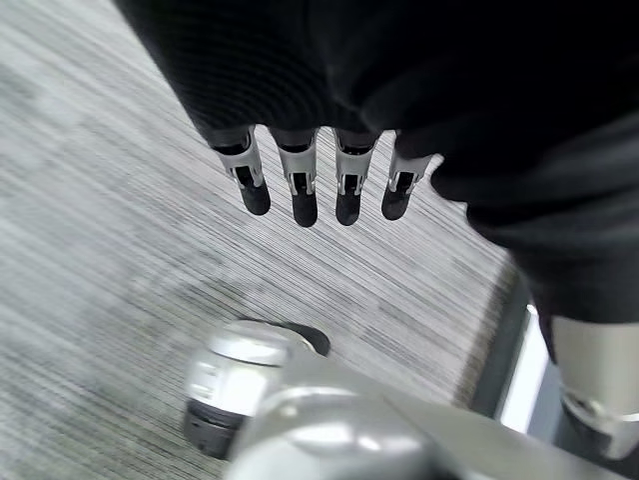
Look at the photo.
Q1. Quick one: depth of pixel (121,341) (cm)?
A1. 46.6

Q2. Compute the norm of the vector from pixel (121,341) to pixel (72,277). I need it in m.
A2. 0.120

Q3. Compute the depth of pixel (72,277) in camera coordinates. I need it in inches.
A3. 18.3

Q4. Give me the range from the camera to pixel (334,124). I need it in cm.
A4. 8.7

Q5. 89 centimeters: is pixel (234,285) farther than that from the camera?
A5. nope

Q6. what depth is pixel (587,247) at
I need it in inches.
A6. 2.3

